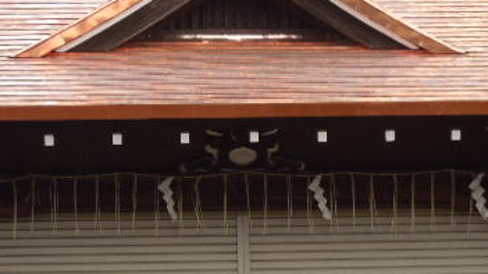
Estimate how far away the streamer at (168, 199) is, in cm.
1439.1
